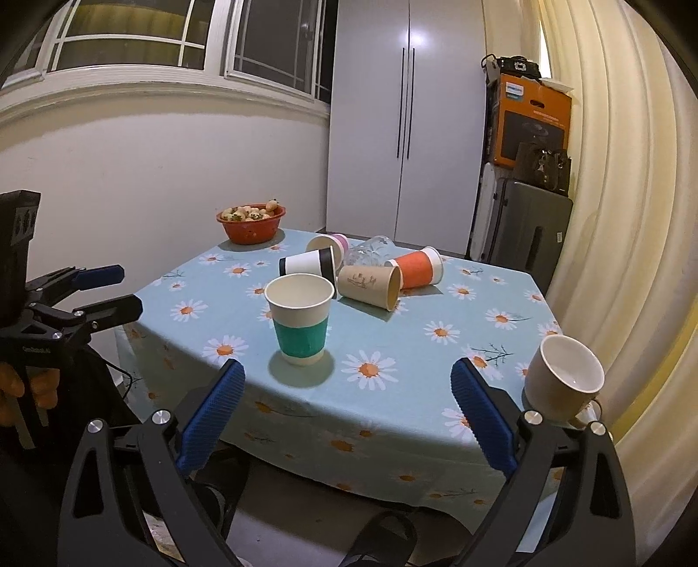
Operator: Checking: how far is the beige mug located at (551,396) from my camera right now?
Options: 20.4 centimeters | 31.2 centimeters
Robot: 20.4 centimeters
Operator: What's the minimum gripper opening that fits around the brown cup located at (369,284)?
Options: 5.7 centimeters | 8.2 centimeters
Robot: 5.7 centimeters
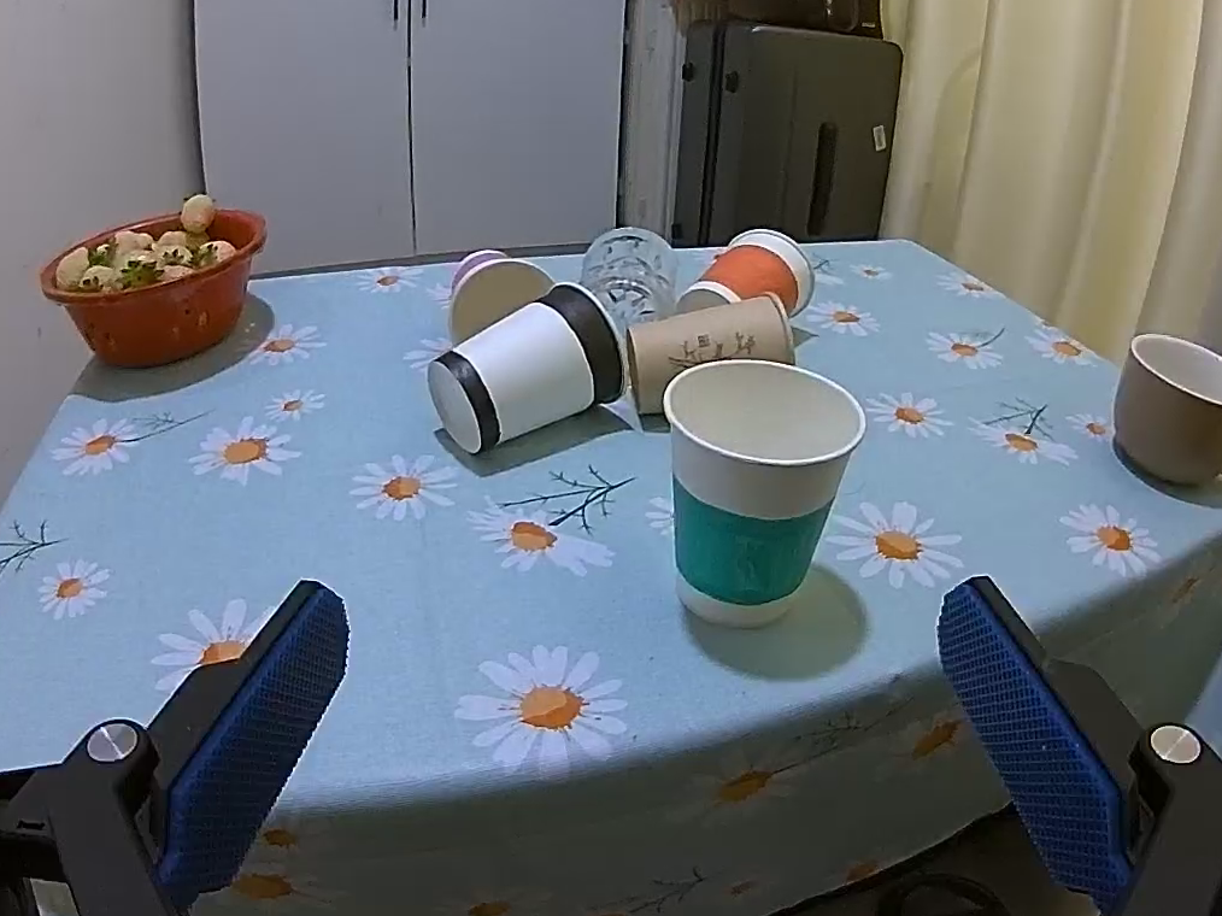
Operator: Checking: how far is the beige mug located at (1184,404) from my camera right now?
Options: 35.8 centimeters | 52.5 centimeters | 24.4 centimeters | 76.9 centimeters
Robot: 35.8 centimeters
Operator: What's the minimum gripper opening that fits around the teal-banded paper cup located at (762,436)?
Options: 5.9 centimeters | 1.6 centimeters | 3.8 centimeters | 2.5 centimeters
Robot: 5.9 centimeters
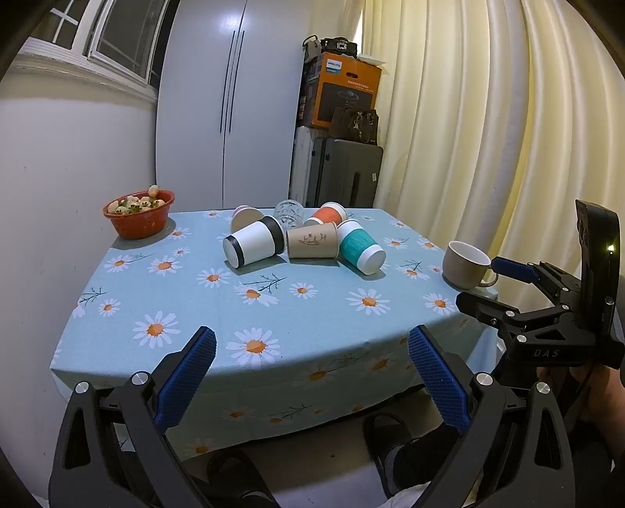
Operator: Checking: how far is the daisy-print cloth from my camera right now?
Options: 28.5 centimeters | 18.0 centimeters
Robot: 28.5 centimeters
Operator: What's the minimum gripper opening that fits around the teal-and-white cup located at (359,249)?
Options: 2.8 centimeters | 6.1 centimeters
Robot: 6.1 centimeters
